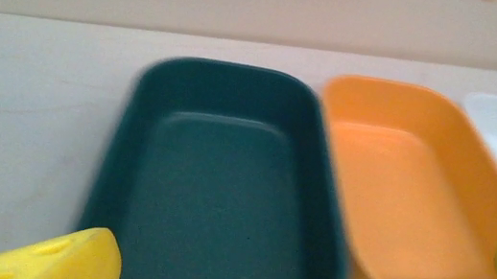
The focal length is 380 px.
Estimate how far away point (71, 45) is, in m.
0.43
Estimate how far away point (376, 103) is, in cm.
42.3
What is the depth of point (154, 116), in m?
0.35
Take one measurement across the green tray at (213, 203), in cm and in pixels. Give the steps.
Actual size ~ 15.9 cm
Edges: (87, 197), (335, 197)
Size in the image = 335 - 87 = 248 px
